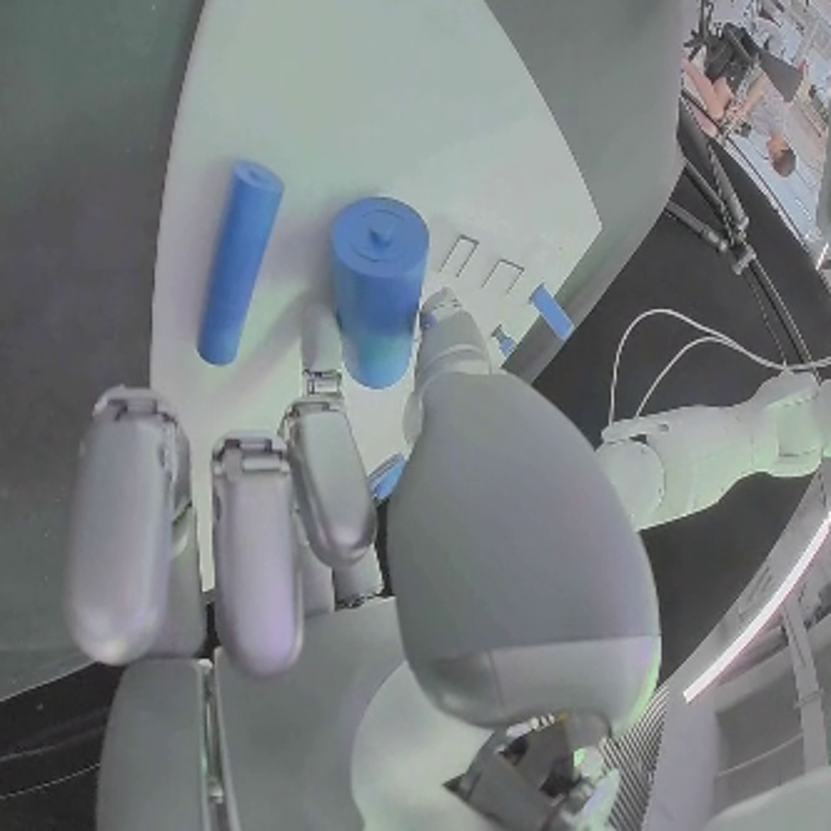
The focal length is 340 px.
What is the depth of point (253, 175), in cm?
7.3
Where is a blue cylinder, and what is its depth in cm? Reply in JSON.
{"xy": [255, 195], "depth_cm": 7.3}
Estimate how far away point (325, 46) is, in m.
0.07
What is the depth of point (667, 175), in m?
0.39
